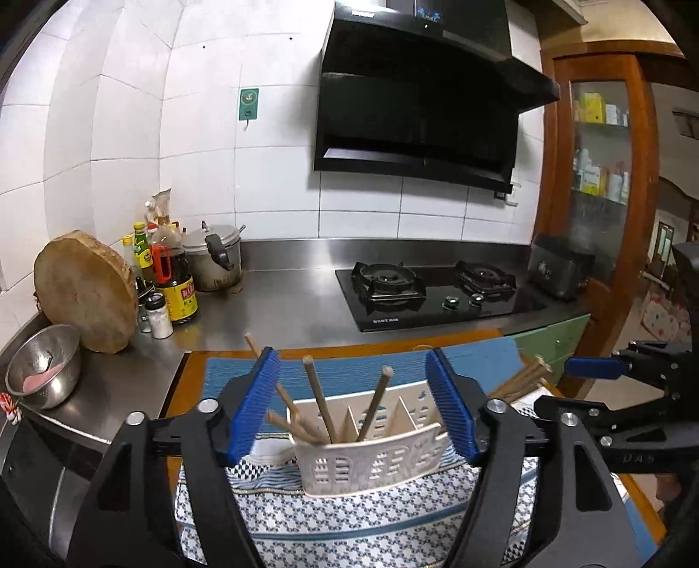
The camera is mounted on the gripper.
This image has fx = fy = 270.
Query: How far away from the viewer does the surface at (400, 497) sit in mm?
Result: 265
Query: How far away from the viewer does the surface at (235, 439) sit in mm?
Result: 66
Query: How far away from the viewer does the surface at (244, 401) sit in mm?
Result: 81
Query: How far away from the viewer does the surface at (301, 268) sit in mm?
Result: 1052
